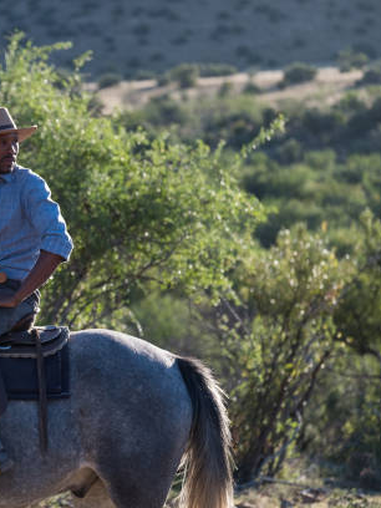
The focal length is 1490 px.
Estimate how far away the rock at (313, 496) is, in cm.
1680.5
